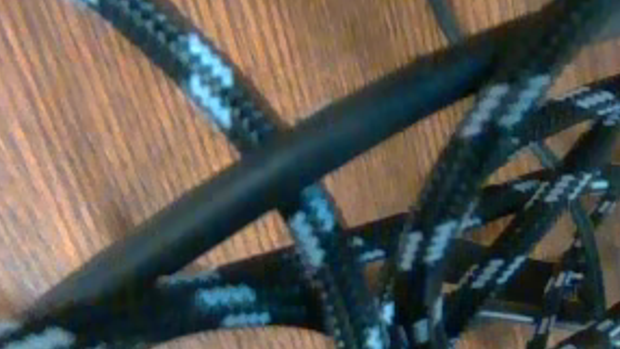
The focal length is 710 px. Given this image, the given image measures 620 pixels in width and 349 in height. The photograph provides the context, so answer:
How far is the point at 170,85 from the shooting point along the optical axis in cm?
13.0

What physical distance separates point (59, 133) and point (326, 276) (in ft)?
0.250

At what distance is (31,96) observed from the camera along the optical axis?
0.407ft

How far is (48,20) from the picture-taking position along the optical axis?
0.122m

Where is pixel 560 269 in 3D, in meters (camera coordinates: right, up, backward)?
(0.058, -0.022, -0.157)

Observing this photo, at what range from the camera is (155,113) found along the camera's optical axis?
0.429 feet

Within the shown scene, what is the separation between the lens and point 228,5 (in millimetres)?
130

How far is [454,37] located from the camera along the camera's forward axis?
0.141m

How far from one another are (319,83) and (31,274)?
6.2 cm

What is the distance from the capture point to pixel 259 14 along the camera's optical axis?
132 mm

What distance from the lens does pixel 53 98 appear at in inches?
4.93

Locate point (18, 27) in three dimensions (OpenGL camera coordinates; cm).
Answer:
(-4.7, 2.4, -12.1)

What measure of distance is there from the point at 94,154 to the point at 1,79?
0.75 inches

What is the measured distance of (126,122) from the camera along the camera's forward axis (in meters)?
0.130

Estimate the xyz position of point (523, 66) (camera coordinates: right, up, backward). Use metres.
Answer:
(0.021, 0.011, -0.066)

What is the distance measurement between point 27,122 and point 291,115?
0.150 feet
